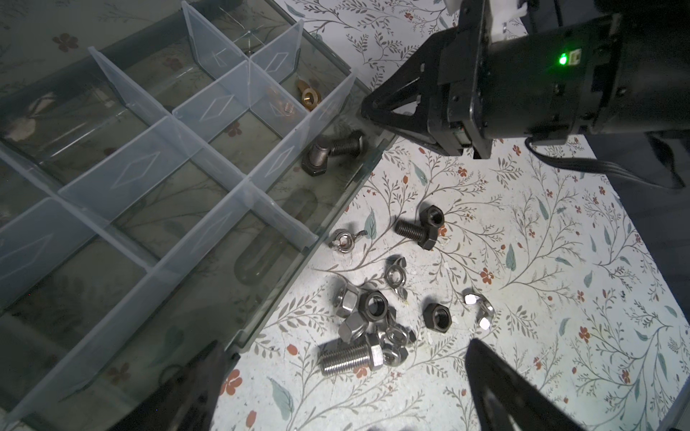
Q: Suppose the brass wing nut @ (309, 97) is to be moved into the black nut @ (431, 215)'s column of the photo. Is the needed shift toward the left?
A: no
Q: Would a small move of the gripper to the camera's right take it farther from the black nut @ (431, 215)?
A: no
Q: If this image loads line by line from the bottom up, which of the brass wing nut @ (309, 97) or the black screw @ (414, 231) appears on screen first?
A: the black screw
Q: Would a line sliding down from the top of the photo reach the brass wing nut @ (309, 97) before the black nut @ (431, 215)?
A: yes
